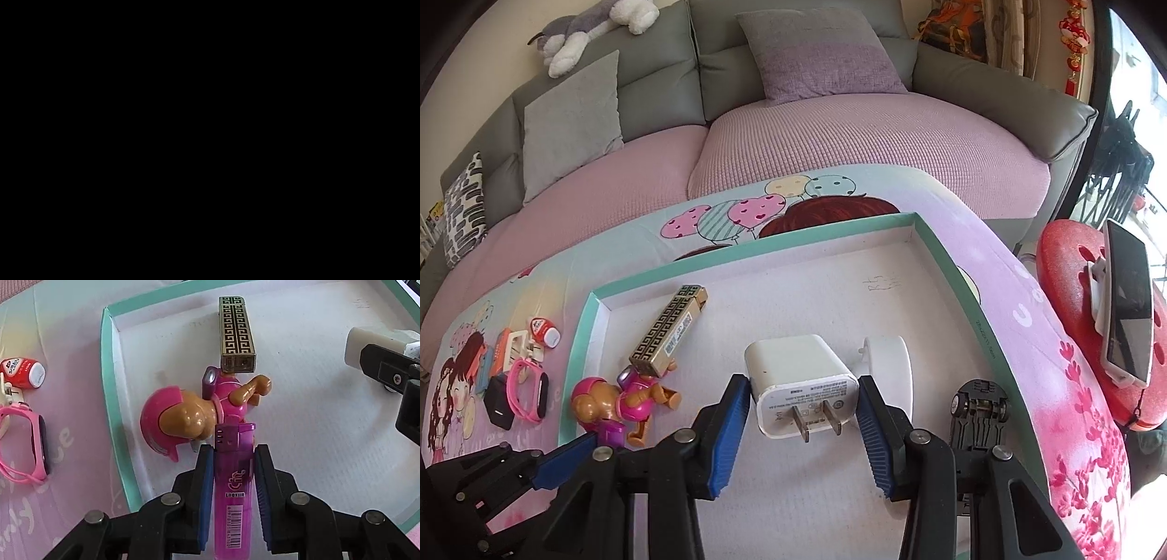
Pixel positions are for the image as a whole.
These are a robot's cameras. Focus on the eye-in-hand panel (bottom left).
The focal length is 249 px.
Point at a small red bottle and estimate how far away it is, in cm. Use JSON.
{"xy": [22, 371], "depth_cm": 15.5}
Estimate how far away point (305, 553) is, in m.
0.06
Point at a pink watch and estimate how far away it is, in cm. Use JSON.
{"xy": [20, 446], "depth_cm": 14.2}
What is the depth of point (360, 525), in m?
0.07
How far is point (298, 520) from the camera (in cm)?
7.1
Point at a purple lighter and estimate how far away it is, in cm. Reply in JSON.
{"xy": [232, 495], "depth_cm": 11.0}
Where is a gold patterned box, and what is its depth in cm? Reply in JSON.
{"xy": [236, 333], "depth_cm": 15.8}
